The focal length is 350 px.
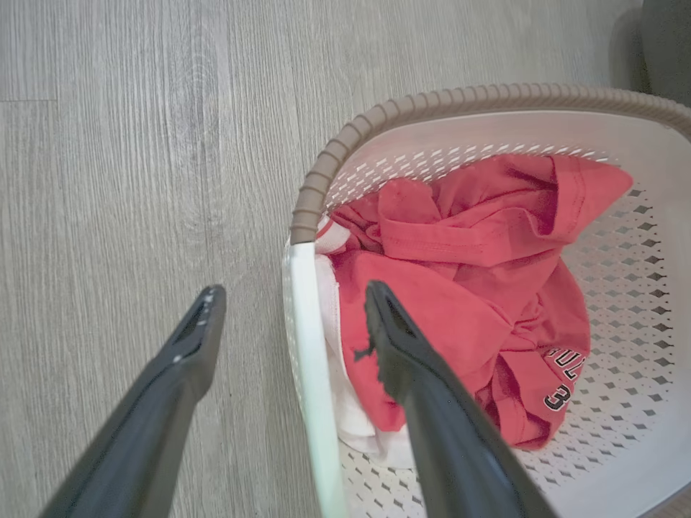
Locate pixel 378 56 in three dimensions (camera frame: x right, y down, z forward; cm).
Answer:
(3.1, -19.3, 33.1)

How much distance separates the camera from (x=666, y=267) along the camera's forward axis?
274 mm

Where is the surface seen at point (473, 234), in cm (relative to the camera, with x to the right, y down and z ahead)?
(9.0, -1.8, 26.1)

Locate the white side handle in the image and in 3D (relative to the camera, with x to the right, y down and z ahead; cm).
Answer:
(308,360), at (-1.4, 3.7, 13.0)

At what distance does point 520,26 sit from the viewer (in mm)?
398

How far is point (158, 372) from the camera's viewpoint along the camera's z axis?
0.070 m

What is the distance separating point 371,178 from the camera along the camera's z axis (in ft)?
0.746

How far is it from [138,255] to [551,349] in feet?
1.156

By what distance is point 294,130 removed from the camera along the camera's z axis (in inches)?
11.71

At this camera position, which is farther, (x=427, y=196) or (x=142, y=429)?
(x=427, y=196)

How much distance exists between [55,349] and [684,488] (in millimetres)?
408

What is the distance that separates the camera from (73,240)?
0.234 meters

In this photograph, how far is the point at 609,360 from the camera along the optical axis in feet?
1.011

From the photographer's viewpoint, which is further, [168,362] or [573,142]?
[573,142]

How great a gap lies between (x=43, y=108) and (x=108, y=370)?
20.3 centimetres

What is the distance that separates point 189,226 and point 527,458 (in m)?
0.294

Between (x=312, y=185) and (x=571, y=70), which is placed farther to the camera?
(x=571, y=70)

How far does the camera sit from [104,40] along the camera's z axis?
248mm
